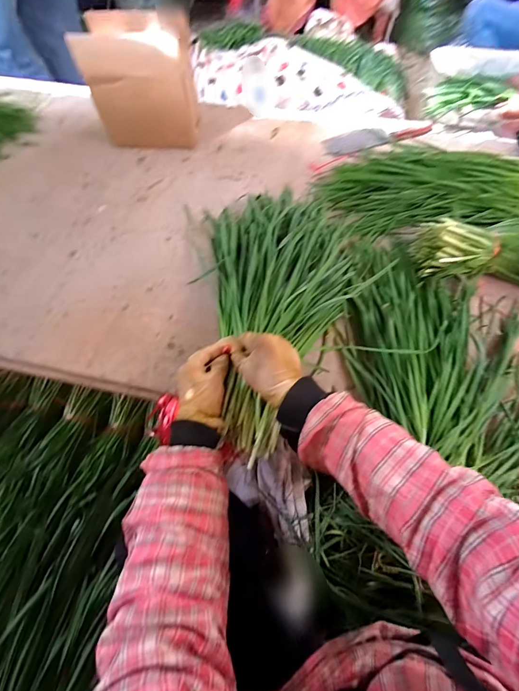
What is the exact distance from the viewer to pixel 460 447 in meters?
0.414

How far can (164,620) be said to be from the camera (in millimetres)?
273

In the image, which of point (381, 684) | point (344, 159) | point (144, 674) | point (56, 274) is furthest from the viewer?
point (344, 159)

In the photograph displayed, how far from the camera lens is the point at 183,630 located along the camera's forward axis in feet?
0.898

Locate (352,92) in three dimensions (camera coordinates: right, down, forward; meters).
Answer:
(0.358, -0.981, 1.201)

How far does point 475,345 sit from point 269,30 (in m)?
2.202

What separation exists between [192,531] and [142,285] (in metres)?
0.452

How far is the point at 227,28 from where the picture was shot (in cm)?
133.9

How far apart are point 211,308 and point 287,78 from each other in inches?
47.26

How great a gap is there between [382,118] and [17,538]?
1.622 meters

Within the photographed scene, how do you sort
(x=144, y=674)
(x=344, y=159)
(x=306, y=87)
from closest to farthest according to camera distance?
(x=144, y=674) → (x=344, y=159) → (x=306, y=87)

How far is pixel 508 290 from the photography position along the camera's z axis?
57.1cm

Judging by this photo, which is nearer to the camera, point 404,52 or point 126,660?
point 126,660

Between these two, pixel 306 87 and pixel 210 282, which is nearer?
pixel 210 282

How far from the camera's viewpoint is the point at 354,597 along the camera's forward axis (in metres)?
0.540

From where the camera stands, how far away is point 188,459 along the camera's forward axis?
0.357 meters

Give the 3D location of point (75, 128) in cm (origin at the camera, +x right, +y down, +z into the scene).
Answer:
(-51.5, -60.9, 87.1)

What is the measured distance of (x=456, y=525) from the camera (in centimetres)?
24.8

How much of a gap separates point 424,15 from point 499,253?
2.076m

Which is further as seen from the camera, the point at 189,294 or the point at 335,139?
the point at 335,139

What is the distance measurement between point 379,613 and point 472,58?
1.686m

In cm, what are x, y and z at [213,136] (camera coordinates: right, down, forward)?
(-12.7, -57.1, 84.9)

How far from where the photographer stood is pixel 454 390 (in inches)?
17.60
